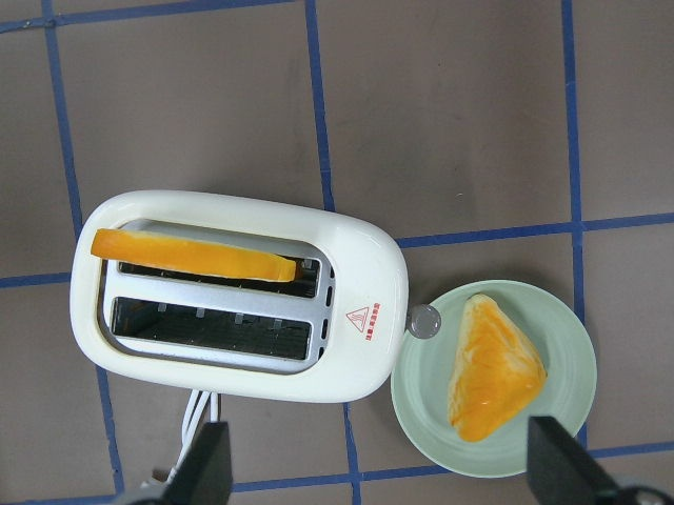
the toaster at 358,268 depth (from camera) = 316 mm
sensor-to-bread slice at 195,256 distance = 238 mm
the bread slice at 195,256 to the toast wedge at 493,368 straight line = 311 mm
measured depth of the green plate at 422,409 = 492 mm
the grey button at 424,322 / the green plate at 422,409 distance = 189 mm
the grey button at 424,322 depth estimate = 340 mm
estimated depth of the spot at pixel 388,322 = 318 mm
the toast wedge at 493,368 depth (from camera) = 443 mm
